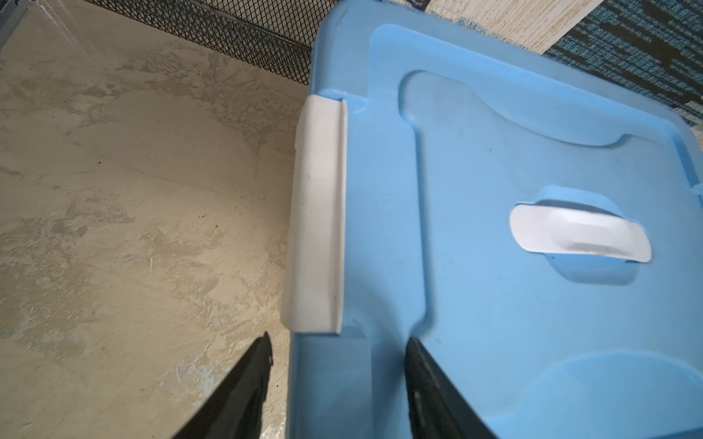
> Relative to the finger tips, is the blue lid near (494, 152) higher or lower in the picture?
higher
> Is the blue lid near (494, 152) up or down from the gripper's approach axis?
up
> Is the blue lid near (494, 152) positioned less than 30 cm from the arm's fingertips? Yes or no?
yes
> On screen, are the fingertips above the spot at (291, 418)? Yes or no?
yes
